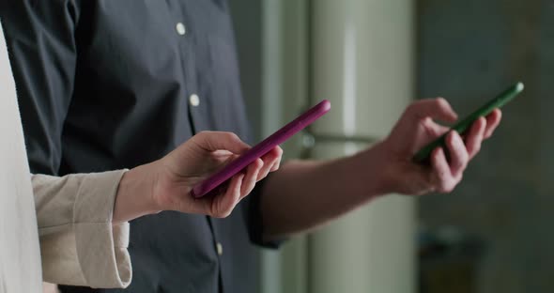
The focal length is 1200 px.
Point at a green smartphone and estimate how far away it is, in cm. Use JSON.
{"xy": [470, 120], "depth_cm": 130.3}
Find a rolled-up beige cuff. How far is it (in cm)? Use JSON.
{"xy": [101, 233], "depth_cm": 110.2}
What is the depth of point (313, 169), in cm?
152.2
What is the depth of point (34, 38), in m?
1.164
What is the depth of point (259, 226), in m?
1.534
